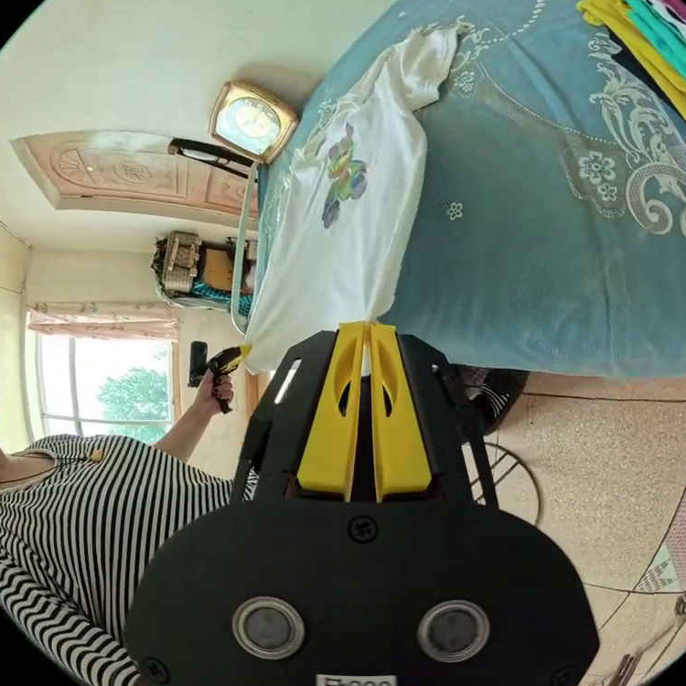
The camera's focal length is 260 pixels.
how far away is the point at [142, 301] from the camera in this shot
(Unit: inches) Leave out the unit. 93.7
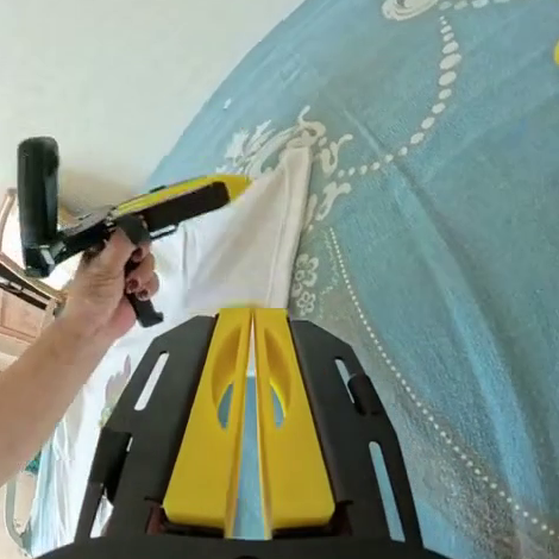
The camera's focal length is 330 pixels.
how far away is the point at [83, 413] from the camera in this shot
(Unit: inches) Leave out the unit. 20.9
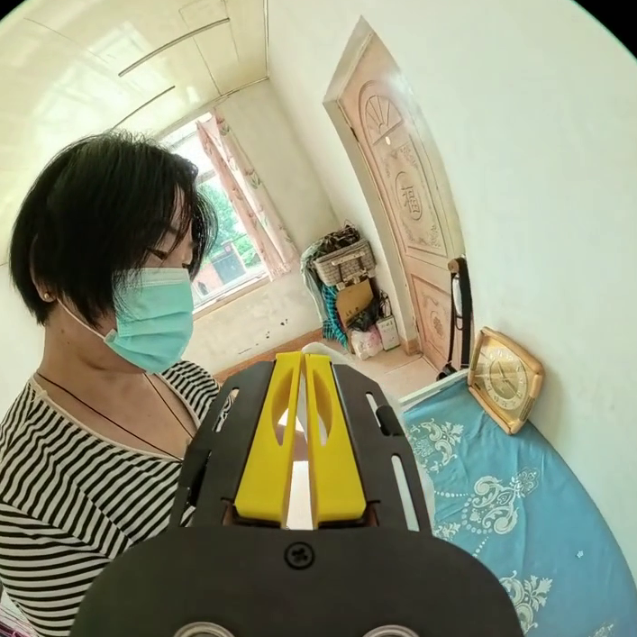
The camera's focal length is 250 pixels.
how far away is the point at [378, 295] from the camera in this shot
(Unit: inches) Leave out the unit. 98.0
